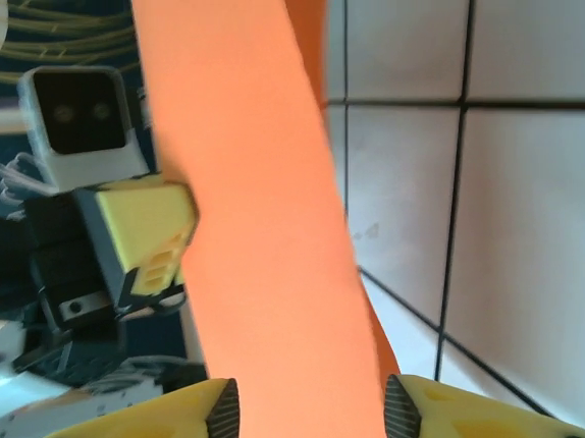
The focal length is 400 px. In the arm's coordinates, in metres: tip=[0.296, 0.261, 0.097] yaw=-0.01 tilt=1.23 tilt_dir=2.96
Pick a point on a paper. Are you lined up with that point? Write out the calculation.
Paper: pixel (254, 203)
Where the gripper would land if lowered straight down: (582, 329)
Offset right in the image ≈ -0.055 m
Offset up in the image ≈ 0.035 m
Image right, in the arm's axes = (cos(yaw), sin(yaw)) = (cos(-0.01), sin(-0.01)) = (1.000, -0.010)
Image up, in the arm's axes = (-sin(yaw), cos(yaw)) = (0.010, 1.000)
Move = offset right × image right + offset up × image up = -0.055 × (1.000, -0.010) + 0.035 × (0.010, 1.000) = (-0.055, 0.036) m
Goal = tip + move = (0.296, 0.261) + (-0.055, 0.036) = (0.241, 0.297) m
Length of the move = √((-0.055)² + 0.036²) = 0.066 m
Lined up (within 0.02 m)? 0.066 ≥ 0.02, so no
